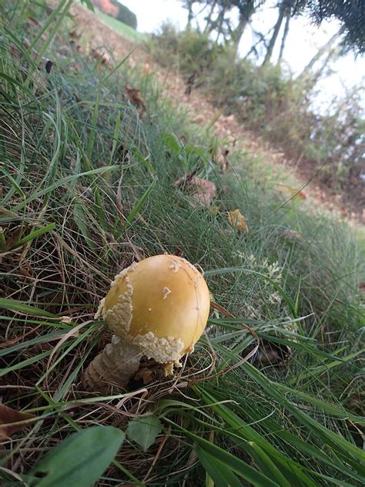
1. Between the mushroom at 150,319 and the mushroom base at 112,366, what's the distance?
approximately 53 mm
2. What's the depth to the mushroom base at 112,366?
approximately 294 mm
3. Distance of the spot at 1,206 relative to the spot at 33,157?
approximately 74 mm
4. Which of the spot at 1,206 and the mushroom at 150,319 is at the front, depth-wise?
the mushroom at 150,319
